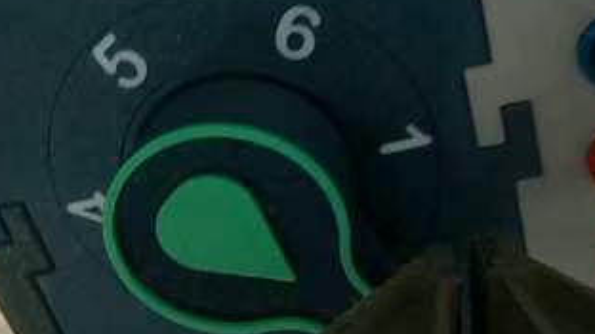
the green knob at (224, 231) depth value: 135 mm
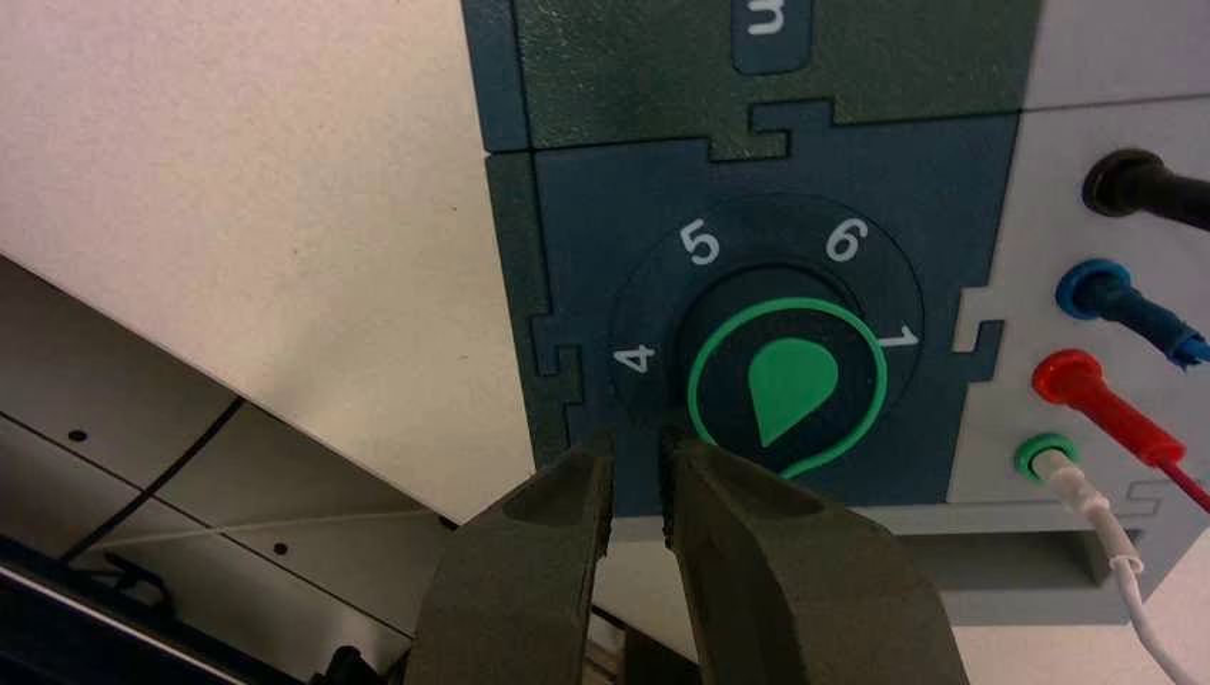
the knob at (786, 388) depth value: 125 mm
